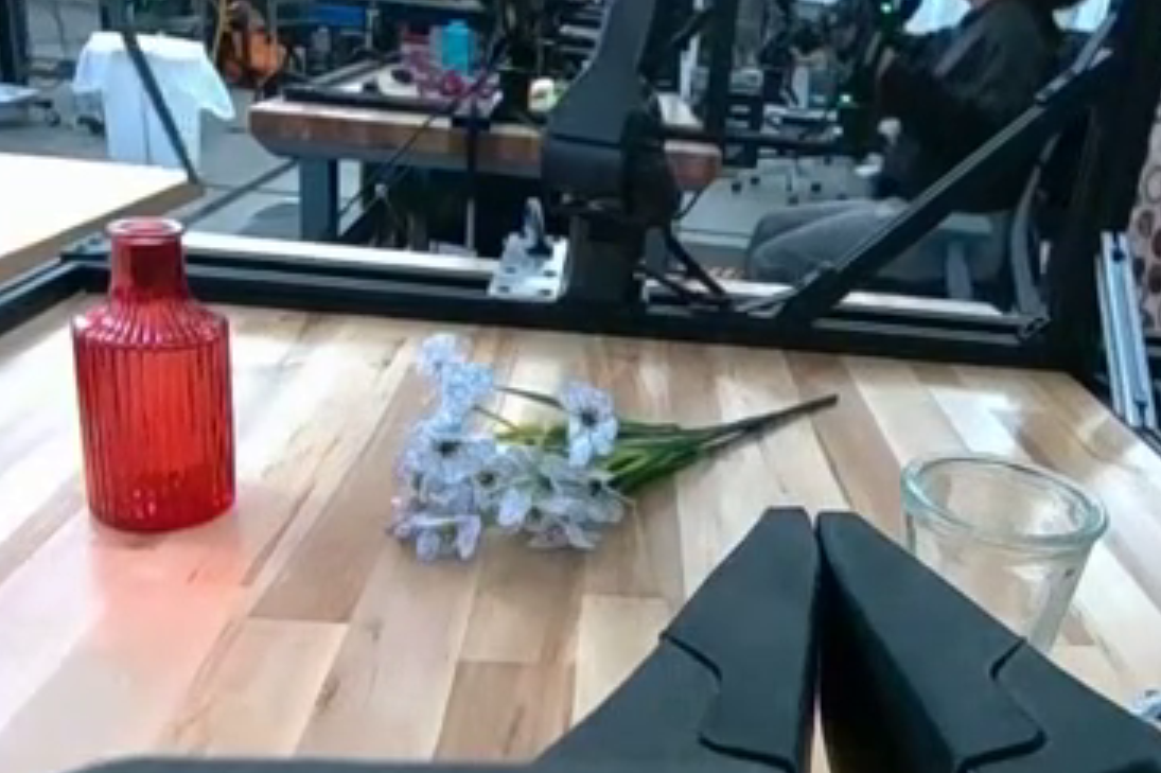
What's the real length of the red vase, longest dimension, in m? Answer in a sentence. It measures roughly 0.132 metres.
